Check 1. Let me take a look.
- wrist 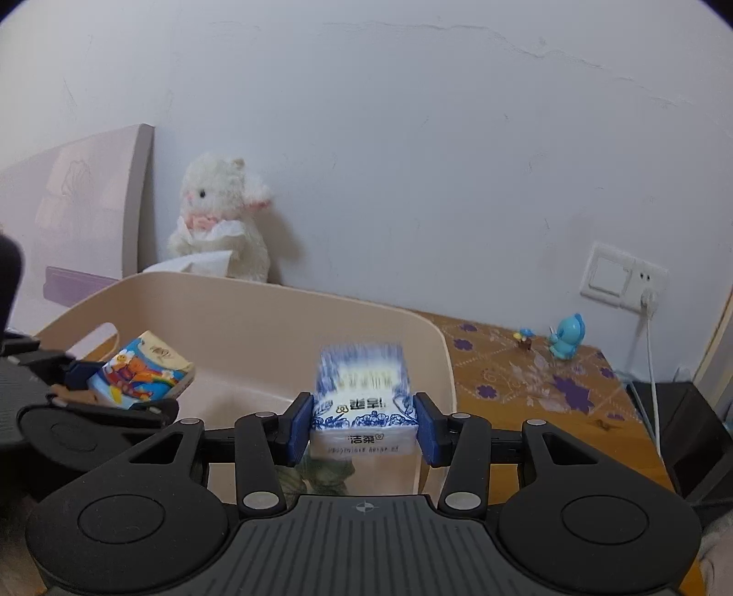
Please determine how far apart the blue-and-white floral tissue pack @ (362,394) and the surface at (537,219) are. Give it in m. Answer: That's roughly 0.452 m.
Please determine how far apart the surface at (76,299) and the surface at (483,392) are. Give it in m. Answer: Estimated: 0.827 m.
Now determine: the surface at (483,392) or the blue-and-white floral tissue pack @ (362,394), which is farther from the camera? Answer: The surface at (483,392) is the farther one.
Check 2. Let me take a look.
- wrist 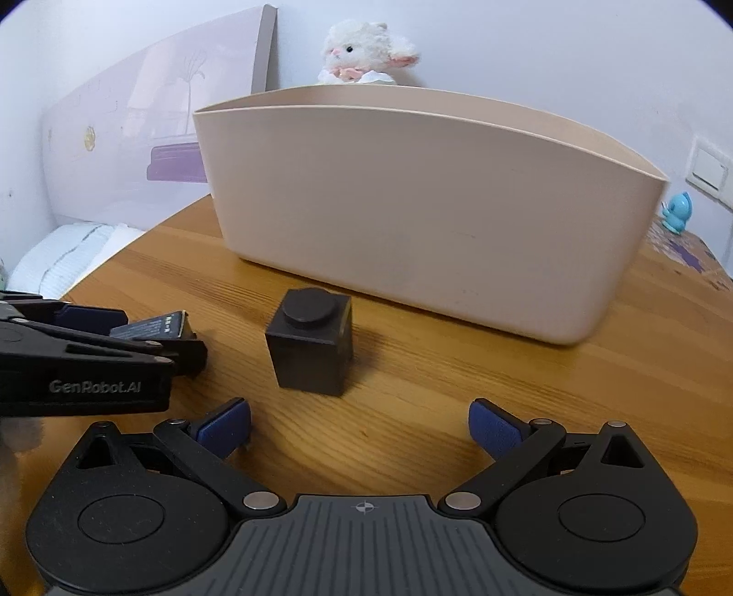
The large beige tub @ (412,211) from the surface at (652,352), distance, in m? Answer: Somewhere around 0.209 m.
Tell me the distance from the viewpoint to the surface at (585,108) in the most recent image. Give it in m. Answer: It's roughly 0.388 m from the lens.
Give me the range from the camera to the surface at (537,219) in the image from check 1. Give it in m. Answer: Its depth is about 0.456 m.
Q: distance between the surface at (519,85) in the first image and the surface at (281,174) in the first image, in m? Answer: Estimated: 0.394 m.
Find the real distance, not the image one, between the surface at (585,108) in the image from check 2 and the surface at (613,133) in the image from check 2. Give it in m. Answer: Around 0.062 m, point to point.
